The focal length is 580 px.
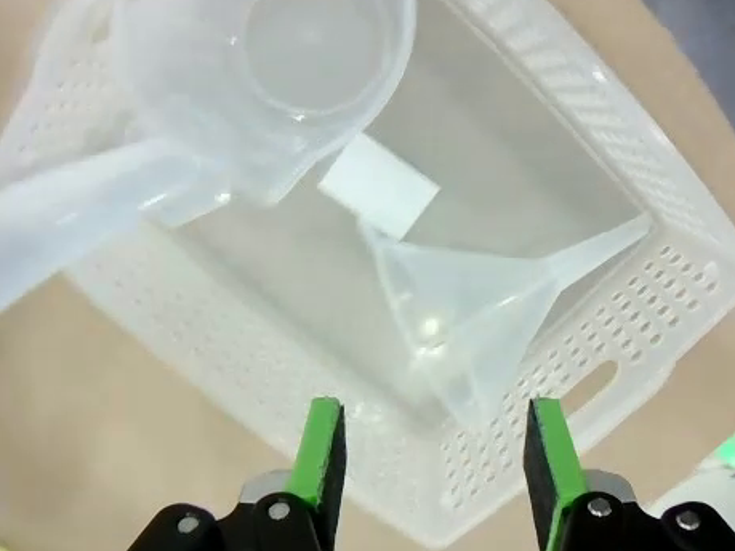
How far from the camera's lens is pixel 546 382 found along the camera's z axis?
0.297 meters

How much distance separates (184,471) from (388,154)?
24.8 cm

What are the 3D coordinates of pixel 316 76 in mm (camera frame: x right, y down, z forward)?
(-26, -96, 271)

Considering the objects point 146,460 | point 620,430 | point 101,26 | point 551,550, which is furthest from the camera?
point 146,460

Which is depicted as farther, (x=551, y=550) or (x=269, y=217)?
(x=269, y=217)

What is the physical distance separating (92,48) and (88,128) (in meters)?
0.063

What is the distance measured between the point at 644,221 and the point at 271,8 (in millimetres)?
221

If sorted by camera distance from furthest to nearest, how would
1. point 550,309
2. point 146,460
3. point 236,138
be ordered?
point 146,460 → point 550,309 → point 236,138

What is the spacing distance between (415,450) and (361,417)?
0.037 m

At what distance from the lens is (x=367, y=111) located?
0.878 ft

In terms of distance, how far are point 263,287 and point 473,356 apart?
0.400ft

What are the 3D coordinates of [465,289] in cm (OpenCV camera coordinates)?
(5.2, 0.7, 30.6)

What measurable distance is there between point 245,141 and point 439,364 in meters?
0.160

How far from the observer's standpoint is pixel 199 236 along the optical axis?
30.4 centimetres

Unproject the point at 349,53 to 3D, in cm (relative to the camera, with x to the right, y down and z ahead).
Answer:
(-1.0, -10.6, 26.6)

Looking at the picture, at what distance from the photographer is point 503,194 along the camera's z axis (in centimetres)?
28.6

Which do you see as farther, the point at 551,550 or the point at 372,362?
the point at 372,362

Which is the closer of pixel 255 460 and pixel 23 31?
pixel 23 31

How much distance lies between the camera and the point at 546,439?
0.119 meters

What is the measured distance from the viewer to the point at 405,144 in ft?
0.919

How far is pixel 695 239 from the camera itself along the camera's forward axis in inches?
9.96

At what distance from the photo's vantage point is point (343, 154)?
0.928 ft

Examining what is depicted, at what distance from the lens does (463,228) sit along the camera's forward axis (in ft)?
0.964
